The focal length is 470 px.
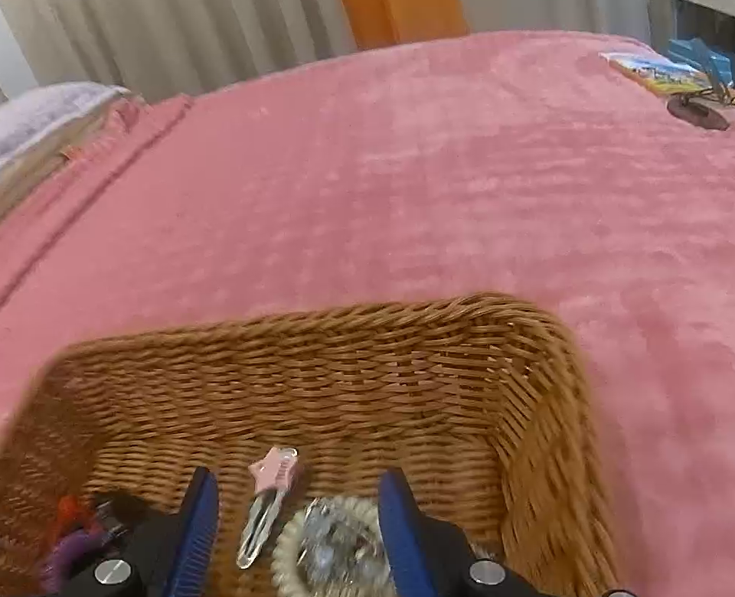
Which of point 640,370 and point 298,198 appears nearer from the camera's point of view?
point 640,370

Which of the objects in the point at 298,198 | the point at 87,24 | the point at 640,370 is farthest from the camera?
the point at 87,24

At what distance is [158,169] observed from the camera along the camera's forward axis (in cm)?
69.9

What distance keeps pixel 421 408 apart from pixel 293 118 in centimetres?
62.1

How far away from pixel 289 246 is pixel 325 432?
20.4 cm

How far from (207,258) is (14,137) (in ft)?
2.607

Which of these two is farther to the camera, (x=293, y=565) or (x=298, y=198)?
(x=298, y=198)

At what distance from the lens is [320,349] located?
0.212 metres

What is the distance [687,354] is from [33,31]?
7.982 ft

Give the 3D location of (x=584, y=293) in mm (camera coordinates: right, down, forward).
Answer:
(137, -7, 275)

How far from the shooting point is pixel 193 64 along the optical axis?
1.666 meters

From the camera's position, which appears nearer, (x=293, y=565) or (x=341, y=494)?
(x=293, y=565)

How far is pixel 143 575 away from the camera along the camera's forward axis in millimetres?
70

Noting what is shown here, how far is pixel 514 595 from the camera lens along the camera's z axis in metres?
0.069

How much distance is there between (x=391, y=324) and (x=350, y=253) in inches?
6.56

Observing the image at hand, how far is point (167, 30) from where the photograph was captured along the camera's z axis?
1.560 meters

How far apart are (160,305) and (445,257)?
23.4cm

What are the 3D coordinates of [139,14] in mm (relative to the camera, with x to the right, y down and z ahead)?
(-853, -1203, 1506)

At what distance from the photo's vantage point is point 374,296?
313 millimetres

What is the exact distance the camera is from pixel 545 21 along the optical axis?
4.921 ft

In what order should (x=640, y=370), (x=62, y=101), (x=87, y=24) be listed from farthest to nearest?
(x=87, y=24)
(x=62, y=101)
(x=640, y=370)

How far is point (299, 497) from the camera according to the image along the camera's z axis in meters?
0.195

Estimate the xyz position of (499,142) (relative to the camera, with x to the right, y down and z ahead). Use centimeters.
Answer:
(14.4, -16.9, 47.5)
